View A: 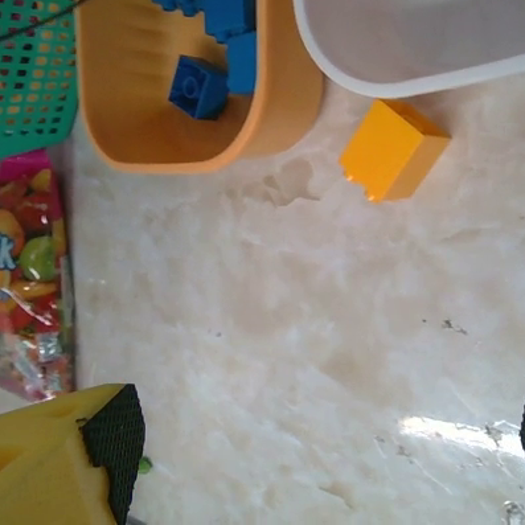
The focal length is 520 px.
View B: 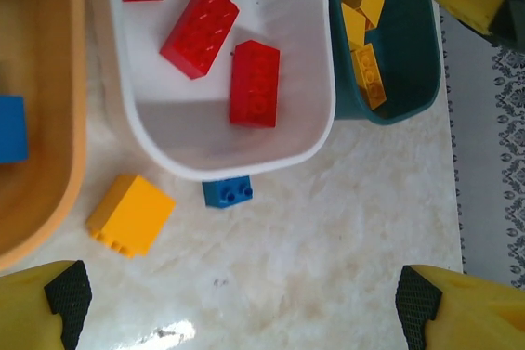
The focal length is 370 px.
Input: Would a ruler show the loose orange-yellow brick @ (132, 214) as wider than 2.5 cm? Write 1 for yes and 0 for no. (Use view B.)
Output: 1
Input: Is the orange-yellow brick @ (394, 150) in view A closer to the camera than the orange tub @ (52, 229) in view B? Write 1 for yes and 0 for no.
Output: 0
